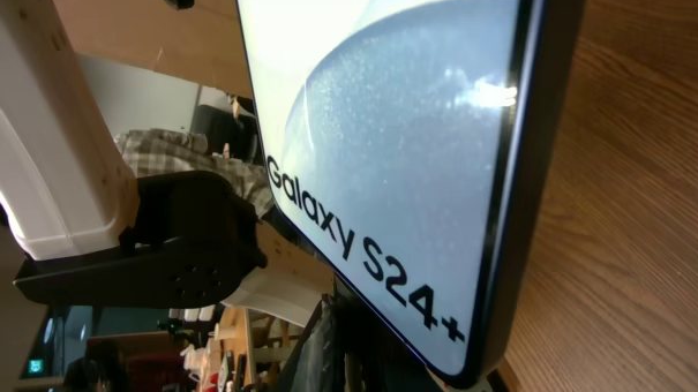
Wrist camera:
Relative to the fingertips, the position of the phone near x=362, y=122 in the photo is higher.
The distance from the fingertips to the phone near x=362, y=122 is 56 millimeters.
